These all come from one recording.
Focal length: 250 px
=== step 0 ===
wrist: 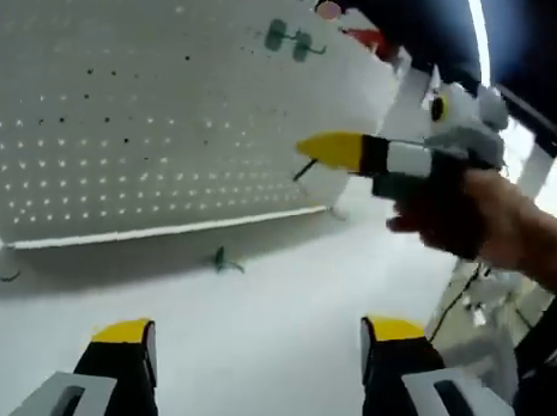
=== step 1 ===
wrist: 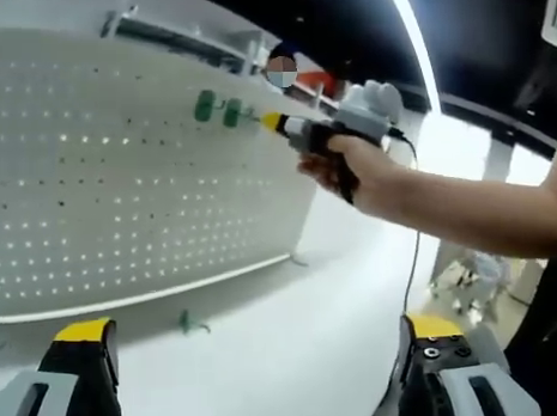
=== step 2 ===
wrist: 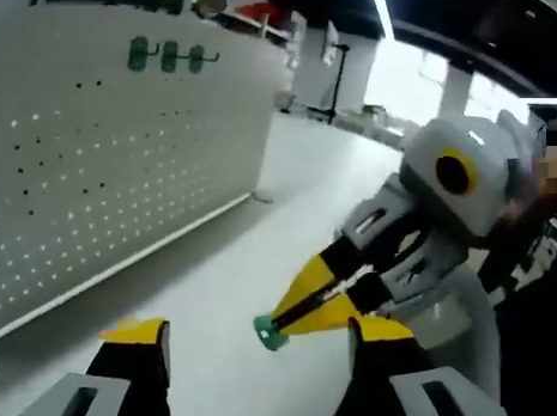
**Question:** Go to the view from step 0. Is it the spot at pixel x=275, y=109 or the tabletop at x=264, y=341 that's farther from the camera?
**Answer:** The spot at pixel x=275, y=109.

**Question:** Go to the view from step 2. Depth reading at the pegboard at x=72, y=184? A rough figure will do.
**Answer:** 225 mm.

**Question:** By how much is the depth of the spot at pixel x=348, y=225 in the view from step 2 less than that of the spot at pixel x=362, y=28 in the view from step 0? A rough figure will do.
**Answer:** 3063 mm.

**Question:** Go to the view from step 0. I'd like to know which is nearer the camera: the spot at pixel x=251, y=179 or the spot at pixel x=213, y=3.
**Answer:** The spot at pixel x=213, y=3.

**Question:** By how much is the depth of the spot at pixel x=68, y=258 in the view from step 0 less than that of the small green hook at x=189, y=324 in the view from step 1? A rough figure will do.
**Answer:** 103 mm.

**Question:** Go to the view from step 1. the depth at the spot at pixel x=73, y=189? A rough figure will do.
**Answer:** 222 mm.

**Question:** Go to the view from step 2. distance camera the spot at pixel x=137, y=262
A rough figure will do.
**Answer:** 368 mm.

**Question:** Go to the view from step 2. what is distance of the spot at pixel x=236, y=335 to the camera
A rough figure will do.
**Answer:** 309 mm.

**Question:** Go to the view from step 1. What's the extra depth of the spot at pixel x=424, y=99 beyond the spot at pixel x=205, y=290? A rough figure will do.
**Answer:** 3943 mm.

